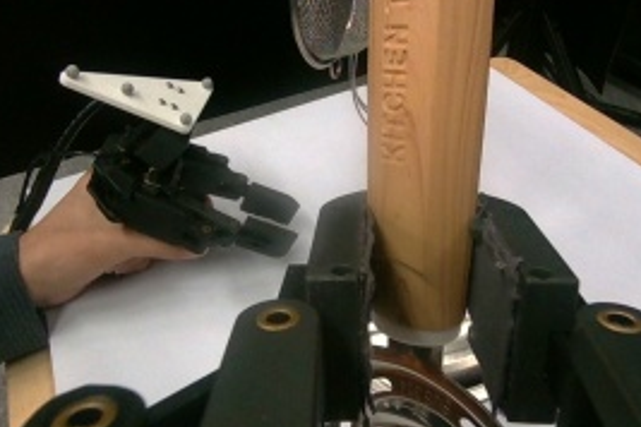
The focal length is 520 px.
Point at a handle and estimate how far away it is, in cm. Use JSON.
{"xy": [433, 118], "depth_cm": 8.8}
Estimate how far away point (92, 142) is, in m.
1.320
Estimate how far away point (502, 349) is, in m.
0.080
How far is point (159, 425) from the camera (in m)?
0.062
